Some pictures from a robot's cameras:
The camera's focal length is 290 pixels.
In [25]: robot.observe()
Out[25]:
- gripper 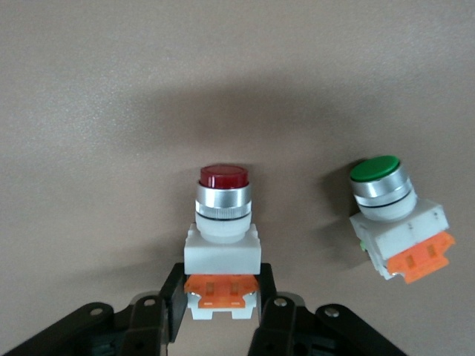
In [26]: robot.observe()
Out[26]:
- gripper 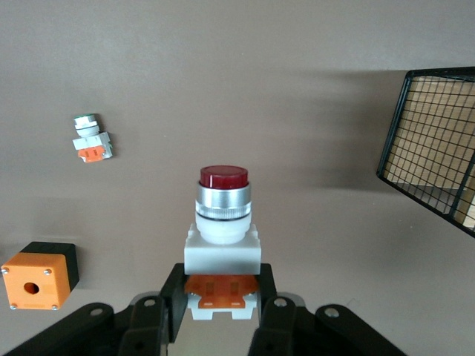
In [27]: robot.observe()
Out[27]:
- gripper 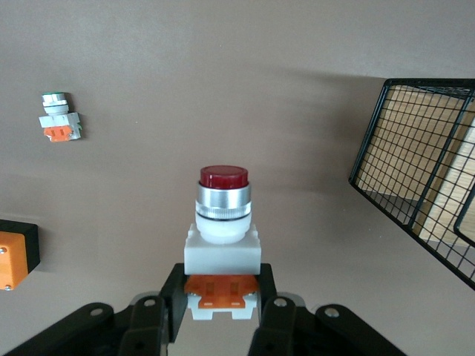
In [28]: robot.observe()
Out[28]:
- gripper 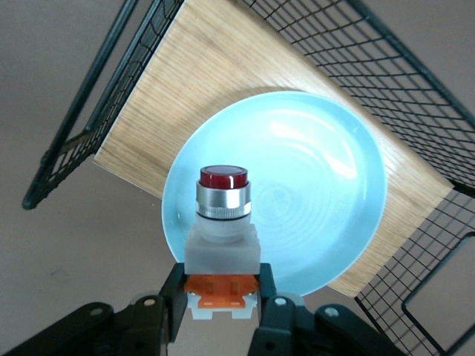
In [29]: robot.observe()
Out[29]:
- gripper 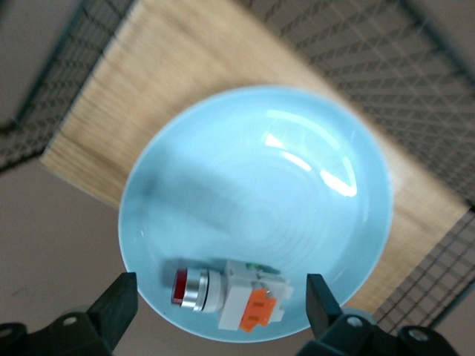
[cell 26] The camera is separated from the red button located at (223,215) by 5.5 inches.
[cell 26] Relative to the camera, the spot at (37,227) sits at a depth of 17.8 inches.
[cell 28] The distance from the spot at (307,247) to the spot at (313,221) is 1.0 inches.
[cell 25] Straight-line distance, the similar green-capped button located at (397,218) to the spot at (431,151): 2.1 inches.
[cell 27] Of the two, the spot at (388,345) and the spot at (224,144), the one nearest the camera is the spot at (388,345).
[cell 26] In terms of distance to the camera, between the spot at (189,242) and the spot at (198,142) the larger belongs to the spot at (198,142).
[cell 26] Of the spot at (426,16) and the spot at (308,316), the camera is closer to the spot at (308,316).
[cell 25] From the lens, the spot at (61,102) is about 5.7 inches away.
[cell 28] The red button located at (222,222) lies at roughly 5.6 inches from the camera.
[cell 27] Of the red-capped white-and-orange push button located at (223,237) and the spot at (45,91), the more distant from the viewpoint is the spot at (45,91).
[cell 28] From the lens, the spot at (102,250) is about 16.1 inches away.
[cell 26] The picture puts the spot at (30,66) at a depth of 14.7 inches.
